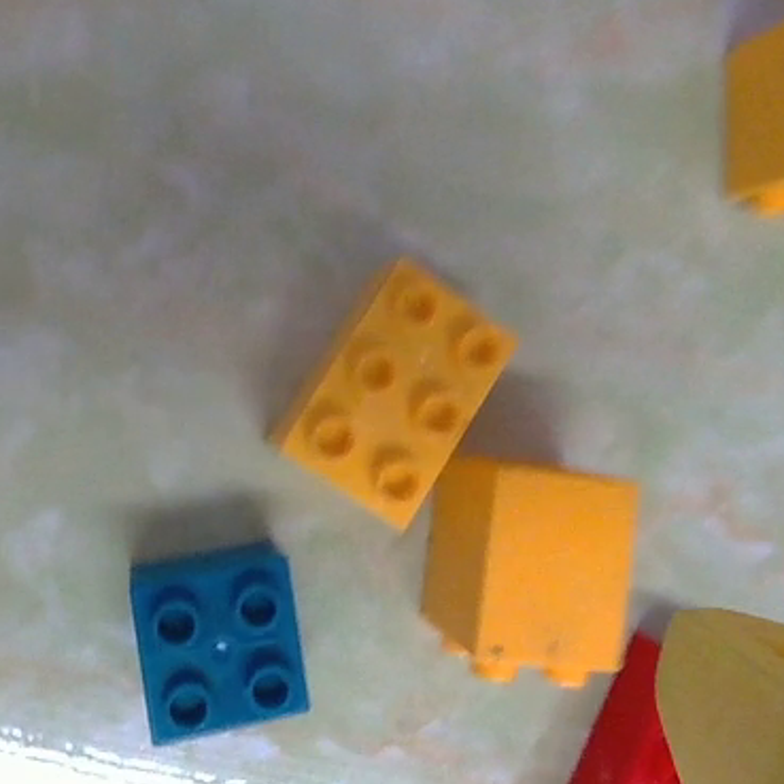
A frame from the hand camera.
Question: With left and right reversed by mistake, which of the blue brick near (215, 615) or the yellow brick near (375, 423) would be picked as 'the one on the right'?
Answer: The blue brick

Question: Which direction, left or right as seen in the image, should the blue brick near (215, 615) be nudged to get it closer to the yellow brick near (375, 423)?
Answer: Right

